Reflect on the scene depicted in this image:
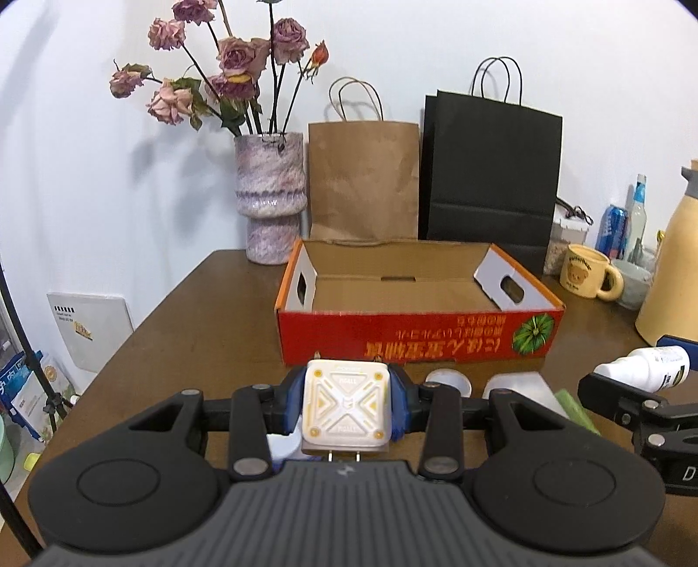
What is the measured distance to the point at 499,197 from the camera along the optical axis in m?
0.536

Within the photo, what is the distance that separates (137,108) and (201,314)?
1.860 feet

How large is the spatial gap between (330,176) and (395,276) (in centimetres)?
23.0

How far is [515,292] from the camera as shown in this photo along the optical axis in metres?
0.440

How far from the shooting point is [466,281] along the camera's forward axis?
56.1 centimetres

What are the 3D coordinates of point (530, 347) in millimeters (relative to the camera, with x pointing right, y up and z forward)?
(227, -70, 354)

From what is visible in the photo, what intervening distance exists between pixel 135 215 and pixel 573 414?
93.9cm

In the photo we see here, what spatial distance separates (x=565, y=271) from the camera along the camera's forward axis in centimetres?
55.0

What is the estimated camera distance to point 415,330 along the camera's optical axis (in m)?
0.330

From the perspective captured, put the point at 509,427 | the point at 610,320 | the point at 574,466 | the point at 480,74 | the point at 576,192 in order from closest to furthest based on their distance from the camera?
the point at 574,466 < the point at 509,427 < the point at 610,320 < the point at 480,74 < the point at 576,192

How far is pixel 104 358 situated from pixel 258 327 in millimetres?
907

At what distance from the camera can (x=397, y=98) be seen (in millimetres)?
568

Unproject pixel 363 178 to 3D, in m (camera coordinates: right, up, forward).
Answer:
(0.030, 0.211, 0.585)

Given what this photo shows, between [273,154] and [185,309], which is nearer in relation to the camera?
[185,309]

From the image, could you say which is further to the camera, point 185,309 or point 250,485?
point 185,309

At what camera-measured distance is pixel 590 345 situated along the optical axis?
1.251ft

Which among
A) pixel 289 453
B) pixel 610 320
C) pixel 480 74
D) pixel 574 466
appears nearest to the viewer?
pixel 574 466

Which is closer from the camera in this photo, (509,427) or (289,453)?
(509,427)

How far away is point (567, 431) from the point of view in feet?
0.208

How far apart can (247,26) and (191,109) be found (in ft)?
0.866

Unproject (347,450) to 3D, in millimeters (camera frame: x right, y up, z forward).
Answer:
(0, -64, 120)

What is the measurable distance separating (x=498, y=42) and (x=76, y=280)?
1335 millimetres

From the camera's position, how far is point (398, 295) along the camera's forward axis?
0.509 metres
